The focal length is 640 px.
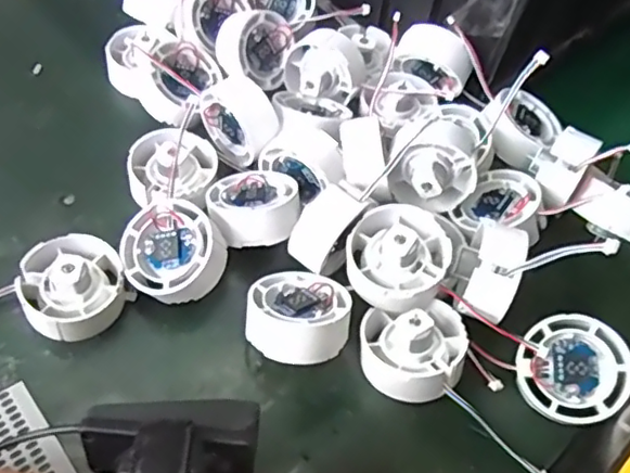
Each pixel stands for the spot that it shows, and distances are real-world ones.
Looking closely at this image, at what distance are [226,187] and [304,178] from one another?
0.156 ft

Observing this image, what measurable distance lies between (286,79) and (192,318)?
196 mm

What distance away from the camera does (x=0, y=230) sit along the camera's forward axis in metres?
0.380

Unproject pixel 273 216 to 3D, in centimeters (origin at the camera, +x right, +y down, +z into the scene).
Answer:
(-2.3, -1.1, 35.8)

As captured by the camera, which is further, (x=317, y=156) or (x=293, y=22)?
(x=293, y=22)

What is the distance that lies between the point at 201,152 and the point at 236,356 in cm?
13.9

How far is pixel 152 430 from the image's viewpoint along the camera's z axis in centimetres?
24.5

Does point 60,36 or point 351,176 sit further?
point 60,36

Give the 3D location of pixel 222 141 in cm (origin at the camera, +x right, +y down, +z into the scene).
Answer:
(-6.3, -6.5, 43.5)

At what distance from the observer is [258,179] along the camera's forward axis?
394mm

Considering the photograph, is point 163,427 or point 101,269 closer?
point 163,427

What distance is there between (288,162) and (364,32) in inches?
6.42

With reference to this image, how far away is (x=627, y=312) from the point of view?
1.395 ft

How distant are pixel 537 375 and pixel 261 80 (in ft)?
0.871

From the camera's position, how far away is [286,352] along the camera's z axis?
0.322 meters

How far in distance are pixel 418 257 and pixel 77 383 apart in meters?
0.193

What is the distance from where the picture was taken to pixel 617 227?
0.394 meters

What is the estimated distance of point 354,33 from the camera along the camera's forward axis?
1.596 ft

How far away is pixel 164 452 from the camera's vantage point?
0.238m

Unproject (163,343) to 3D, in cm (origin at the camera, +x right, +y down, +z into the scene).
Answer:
(-8.5, 6.0, 35.4)

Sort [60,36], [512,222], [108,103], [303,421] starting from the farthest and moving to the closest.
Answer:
[60,36]
[108,103]
[512,222]
[303,421]

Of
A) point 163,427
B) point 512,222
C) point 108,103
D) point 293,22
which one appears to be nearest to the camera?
point 163,427

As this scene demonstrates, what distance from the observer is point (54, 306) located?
33.5 cm
